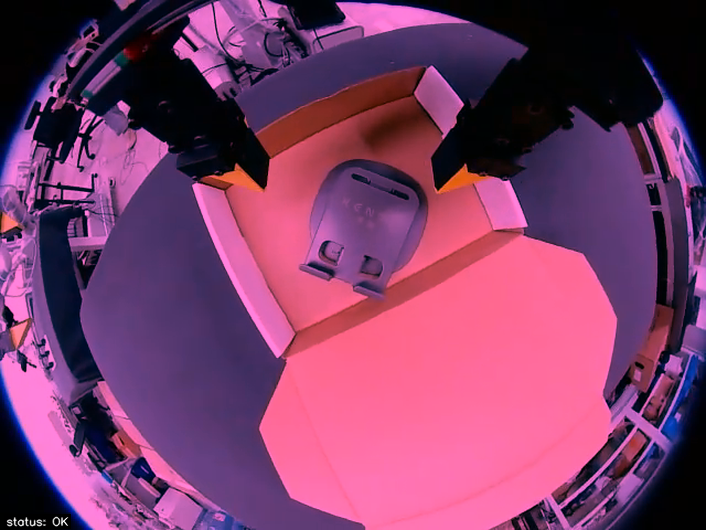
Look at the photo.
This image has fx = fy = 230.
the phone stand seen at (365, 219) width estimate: 8.2 cm
